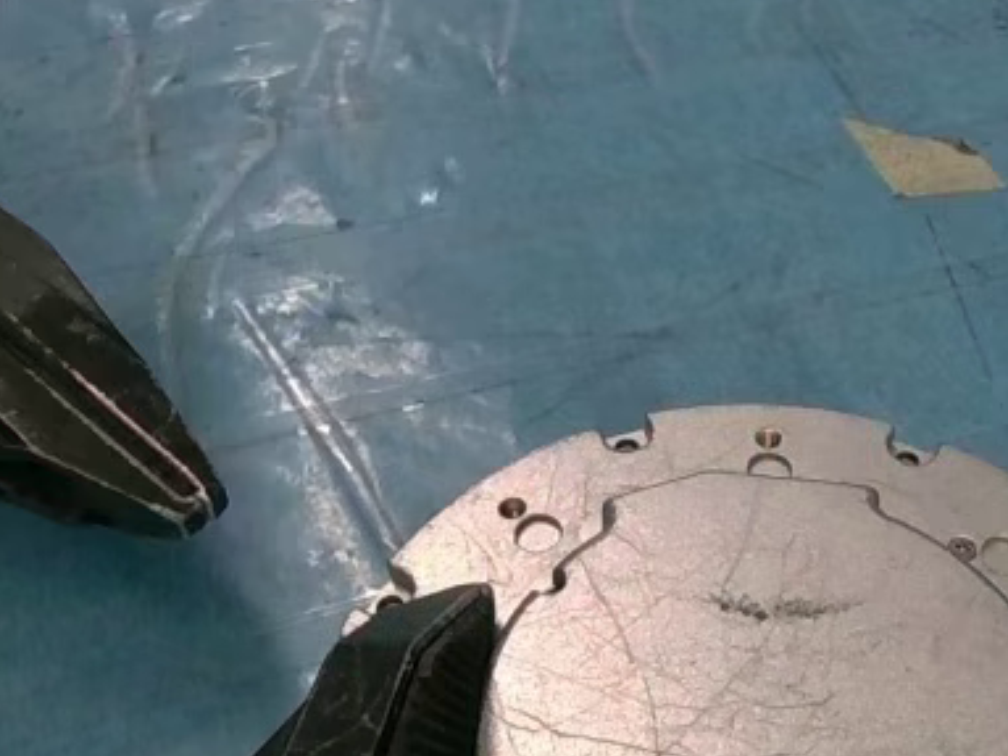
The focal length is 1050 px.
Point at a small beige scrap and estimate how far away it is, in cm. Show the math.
Pixel: (914, 164)
Opposite edges: (870, 156), (1005, 183)
Size in pixels = √((1005 - 870)² + (183 - 156)²) = 138 px
Real size ≈ 2.7 cm
Distance = focal length · real size / size in pixels = 1050 · 2.7 / 138 = 20.5 cm
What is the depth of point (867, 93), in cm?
22.1
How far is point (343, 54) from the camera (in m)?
0.22
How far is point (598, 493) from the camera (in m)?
0.11
